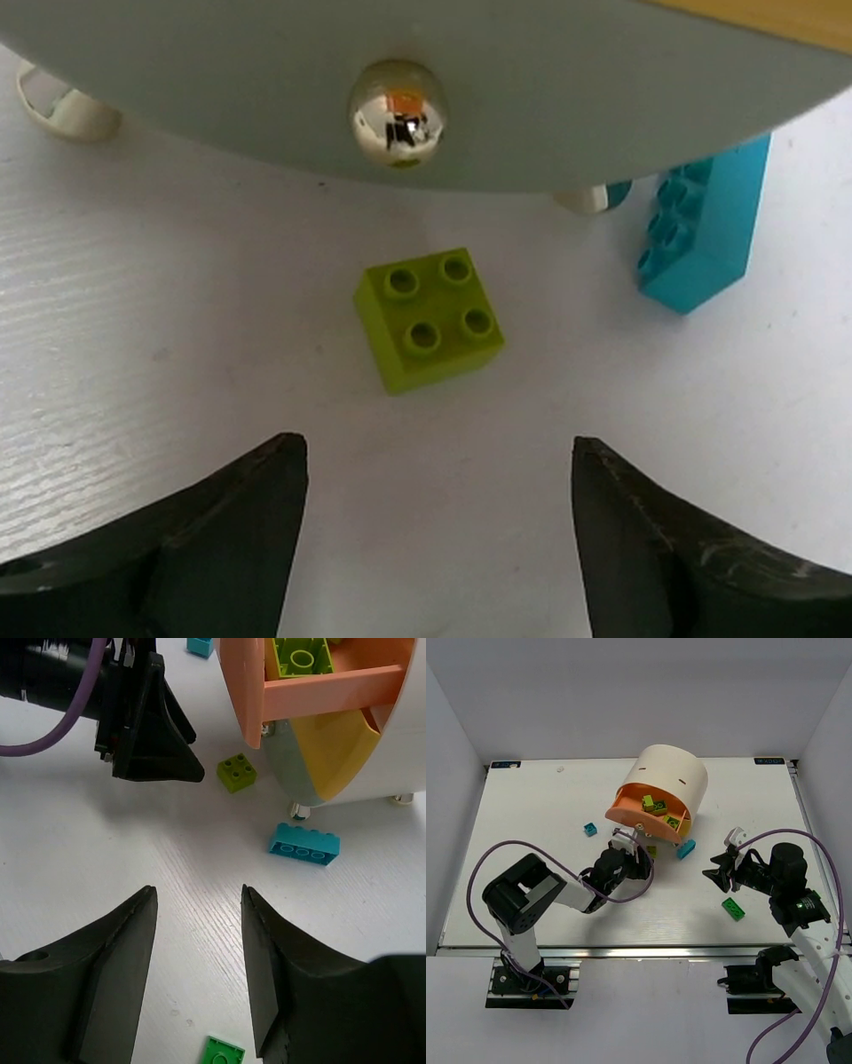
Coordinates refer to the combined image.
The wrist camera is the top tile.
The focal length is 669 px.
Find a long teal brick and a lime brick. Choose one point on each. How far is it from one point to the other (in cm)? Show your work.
Long teal brick: at (706, 222), depth ≈ 20.7 cm
Lime brick: at (428, 319), depth ≈ 17.6 cm
Offset across the image ≈ 9.1 cm
Depth offset = 20.7 − 17.6 = 3.1 cm
Total distance = √(offset across the image² + depth offset²) = √(9.1² + 3.1²) = 9.6 cm
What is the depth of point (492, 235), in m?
0.218
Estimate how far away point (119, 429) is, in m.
0.165
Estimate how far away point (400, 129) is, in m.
0.145
